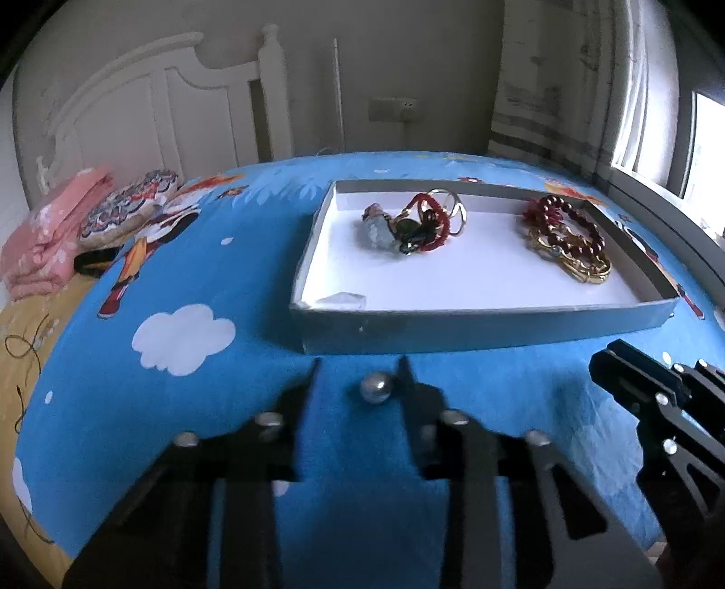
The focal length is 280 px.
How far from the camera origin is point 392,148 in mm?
875

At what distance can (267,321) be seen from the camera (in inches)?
6.38

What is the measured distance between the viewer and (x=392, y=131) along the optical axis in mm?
836

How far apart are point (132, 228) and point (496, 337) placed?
78.2 cm

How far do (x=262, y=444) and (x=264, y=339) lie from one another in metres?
0.09

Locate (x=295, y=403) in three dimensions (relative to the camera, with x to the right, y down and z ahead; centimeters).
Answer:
(-2.3, 3.7, 9.0)

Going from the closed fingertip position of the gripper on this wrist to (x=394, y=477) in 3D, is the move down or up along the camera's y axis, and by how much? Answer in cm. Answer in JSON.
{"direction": "down", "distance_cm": 3.7}

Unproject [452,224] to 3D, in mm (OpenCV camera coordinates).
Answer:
(81, -66, 236)

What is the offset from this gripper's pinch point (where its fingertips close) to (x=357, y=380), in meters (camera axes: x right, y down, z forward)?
(-0.002, 0.005, 0.000)

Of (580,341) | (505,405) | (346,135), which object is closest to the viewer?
(505,405)

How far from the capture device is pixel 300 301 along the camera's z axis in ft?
0.41

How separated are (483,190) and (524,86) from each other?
58.8 cm

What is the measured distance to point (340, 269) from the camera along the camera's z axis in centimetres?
19.2

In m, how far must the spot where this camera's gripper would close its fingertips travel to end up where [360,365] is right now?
0.006

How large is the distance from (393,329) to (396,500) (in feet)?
0.25

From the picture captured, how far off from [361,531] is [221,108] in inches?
41.98

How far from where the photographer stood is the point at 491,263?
0.632 ft

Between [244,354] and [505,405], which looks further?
[244,354]

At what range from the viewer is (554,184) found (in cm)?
37.3

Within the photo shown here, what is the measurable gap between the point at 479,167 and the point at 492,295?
335 mm

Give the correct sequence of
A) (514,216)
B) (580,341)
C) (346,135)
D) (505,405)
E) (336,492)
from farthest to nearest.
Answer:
(346,135), (514,216), (580,341), (505,405), (336,492)

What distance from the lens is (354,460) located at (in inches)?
3.98

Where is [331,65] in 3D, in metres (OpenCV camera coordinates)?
(-0.096, -0.741, 0.657)

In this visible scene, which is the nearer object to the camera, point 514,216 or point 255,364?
point 255,364

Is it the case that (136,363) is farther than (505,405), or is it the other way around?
(136,363)

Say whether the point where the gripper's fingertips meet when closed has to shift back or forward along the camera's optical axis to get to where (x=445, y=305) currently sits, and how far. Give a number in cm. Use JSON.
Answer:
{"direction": "forward", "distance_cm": 3.2}

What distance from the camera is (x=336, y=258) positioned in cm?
20.1
